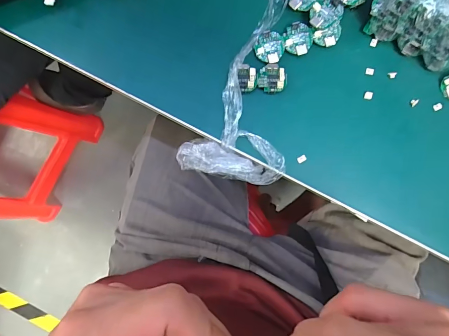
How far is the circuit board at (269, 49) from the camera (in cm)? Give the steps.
Opposite edges: (269, 31), (269, 63)
Actual size ≈ 2.6 cm
Size in pixels = 63 - 31 = 32 px
Focal length ≈ 330 px
Depth = focal length × actual size / size in pixels = 330 × 2.6 / 32 = 26.8 cm
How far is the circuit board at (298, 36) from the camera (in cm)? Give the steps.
Opposite edges: (298, 21), (298, 55)
Actual size ≈ 2.8 cm
Size in pixels = 55 - 21 = 34 px
Depth = focal length × actual size / size in pixels = 330 × 2.8 / 34 = 27.2 cm
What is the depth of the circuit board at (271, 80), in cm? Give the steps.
Opposite edges: (257, 78), (286, 78)
Actual size ≈ 2.4 cm
Size in pixels = 286 - 257 = 29 px
Depth = focal length × actual size / size in pixels = 330 × 2.4 / 29 = 27.3 cm
